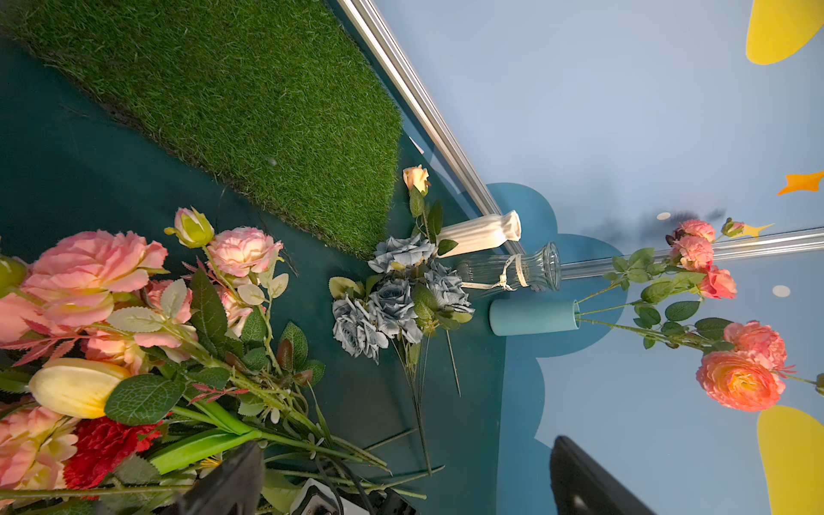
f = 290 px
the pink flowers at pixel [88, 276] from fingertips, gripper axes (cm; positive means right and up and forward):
-19, 1, 9
